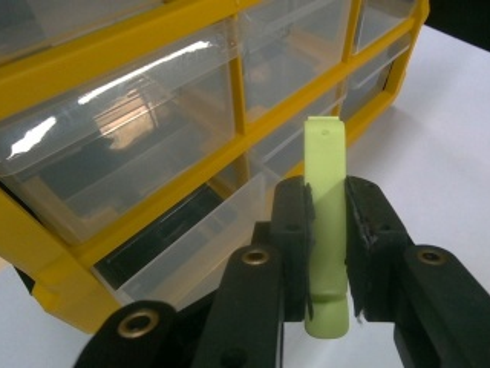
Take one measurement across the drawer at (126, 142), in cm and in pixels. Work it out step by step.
True span ~ 11.1 cm
Endpoints: (14, 193), (230, 95)
Apparent span = sqrt((230 - 14)**2 + (193 - 95)**2) = 237 px
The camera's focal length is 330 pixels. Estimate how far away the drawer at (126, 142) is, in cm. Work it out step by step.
Distance from the camera = focal length * true span / apparent span = 330 * 11.1 / 237 = 15.5 cm
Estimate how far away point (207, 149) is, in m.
0.206
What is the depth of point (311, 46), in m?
0.234
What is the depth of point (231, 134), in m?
0.217
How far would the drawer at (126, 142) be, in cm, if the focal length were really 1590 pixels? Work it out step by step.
Distance from the camera = focal length * true span / apparent span = 1590 * 11.1 / 237 = 74.5 cm
